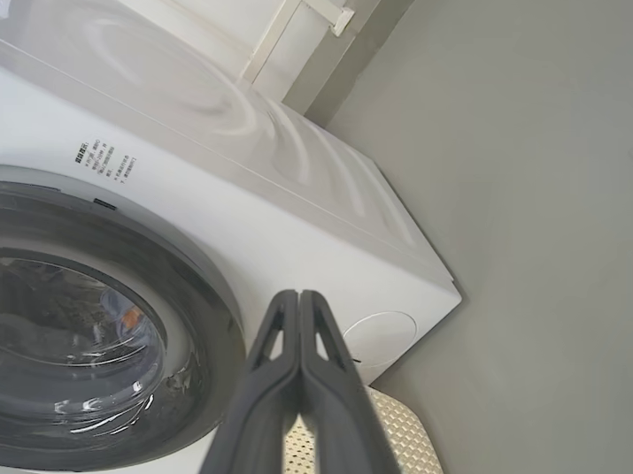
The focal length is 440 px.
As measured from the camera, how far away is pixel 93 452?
0.551 meters

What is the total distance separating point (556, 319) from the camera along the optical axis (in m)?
0.465

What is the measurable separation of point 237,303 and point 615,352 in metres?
0.367

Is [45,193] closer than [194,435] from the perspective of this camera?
Yes

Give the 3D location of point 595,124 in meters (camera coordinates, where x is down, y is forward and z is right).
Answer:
(-0.130, 0.510, 0.319)

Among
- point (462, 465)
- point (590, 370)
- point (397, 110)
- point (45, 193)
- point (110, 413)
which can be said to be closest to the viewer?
point (45, 193)

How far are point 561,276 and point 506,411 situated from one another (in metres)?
0.155

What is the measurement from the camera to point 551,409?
435 mm

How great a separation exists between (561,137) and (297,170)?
0.325m

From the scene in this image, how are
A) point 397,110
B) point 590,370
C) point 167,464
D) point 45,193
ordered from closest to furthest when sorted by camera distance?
1. point 45,193
2. point 590,370
3. point 167,464
4. point 397,110

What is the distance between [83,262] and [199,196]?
115 mm

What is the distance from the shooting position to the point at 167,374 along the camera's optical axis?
1.630ft

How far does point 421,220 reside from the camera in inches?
27.26

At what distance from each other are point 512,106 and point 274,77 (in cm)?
68.9

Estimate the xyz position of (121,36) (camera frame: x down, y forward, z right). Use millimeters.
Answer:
(-243, 501, -236)

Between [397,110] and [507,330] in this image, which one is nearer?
[507,330]

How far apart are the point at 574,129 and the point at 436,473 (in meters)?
0.425

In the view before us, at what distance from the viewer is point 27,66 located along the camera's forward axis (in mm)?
322

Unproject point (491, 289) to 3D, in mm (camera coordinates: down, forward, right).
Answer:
(64, 544, 214)

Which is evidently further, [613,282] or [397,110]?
[397,110]

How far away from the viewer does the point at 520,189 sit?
1.850 feet

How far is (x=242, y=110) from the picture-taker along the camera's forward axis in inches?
22.05

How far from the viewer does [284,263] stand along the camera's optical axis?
0.456 metres
